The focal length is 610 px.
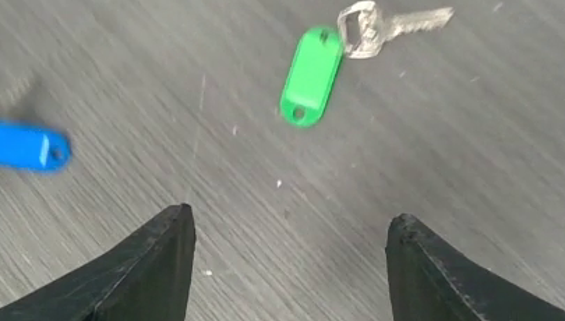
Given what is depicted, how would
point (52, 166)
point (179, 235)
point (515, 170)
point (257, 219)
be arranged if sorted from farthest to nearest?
point (52, 166) > point (257, 219) > point (515, 170) > point (179, 235)

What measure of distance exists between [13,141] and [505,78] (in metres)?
0.24

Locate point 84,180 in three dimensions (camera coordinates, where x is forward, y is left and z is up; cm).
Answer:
(31.6, 10.2, -1.0)

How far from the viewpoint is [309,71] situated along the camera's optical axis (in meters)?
0.29

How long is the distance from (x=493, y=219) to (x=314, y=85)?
103 millimetres

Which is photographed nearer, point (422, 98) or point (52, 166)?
point (422, 98)

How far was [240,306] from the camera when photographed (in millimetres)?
293

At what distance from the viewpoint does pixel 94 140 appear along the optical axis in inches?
12.47

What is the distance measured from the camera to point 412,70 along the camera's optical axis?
0.28 m

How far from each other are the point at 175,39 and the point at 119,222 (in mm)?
98

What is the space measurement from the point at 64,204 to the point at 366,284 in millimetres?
160

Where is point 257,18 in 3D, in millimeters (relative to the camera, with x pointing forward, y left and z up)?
(302, 12, 71)

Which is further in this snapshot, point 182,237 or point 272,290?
point 272,290

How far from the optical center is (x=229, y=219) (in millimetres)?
298

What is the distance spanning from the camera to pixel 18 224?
0.32 meters

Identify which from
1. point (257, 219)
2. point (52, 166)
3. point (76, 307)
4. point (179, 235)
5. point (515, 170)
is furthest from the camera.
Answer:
point (52, 166)

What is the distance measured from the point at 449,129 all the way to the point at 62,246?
20.4 cm

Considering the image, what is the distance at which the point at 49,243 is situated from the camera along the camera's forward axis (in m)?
0.32

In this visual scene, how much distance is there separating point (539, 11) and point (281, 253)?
0.17m

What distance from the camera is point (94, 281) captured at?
9.9 centimetres

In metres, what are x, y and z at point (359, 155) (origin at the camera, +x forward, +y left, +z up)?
(0.287, -0.037, 0.002)

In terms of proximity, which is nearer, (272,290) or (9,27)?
(272,290)

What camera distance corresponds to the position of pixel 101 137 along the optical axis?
1.037 feet
